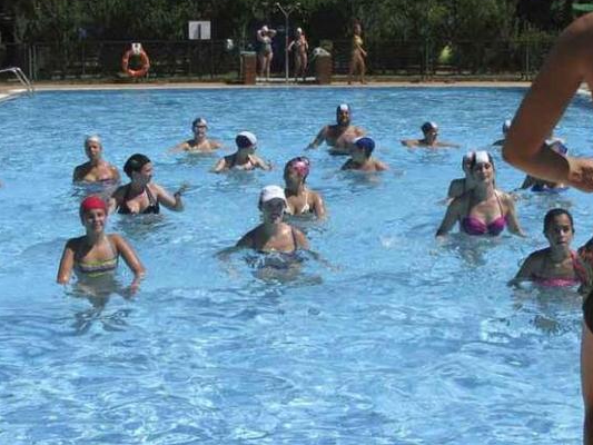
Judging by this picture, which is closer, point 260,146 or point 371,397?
point 371,397

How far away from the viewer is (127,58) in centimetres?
3117

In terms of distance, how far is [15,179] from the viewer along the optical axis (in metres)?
14.3

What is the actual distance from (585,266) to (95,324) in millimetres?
5388

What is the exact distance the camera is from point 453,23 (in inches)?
1337

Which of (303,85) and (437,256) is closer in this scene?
(437,256)

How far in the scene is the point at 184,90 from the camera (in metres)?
28.6

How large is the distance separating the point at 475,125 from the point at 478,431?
1561 centimetres

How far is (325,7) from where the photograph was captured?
34.7m

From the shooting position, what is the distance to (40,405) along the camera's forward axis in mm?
5741

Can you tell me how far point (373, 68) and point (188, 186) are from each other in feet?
68.0

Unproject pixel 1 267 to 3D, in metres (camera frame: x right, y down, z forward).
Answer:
(-2.40, 0.37, 9.18)

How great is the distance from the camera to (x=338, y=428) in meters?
5.35

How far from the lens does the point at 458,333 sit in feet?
23.6

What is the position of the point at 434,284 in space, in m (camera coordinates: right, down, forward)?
(1.04, 0.47, 8.48)

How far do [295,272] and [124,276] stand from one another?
129cm

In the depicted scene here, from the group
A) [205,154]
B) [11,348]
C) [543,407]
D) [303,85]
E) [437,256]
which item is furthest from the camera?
[303,85]

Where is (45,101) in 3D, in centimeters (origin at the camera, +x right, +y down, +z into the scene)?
(-584, -280, 2619)

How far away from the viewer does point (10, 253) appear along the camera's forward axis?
9.79 m

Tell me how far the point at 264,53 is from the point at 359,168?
17.7m

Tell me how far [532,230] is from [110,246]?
411cm

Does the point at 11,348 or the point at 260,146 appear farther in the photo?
the point at 260,146

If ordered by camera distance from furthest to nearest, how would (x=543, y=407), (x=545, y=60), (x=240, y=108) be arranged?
1. (x=240, y=108)
2. (x=543, y=407)
3. (x=545, y=60)
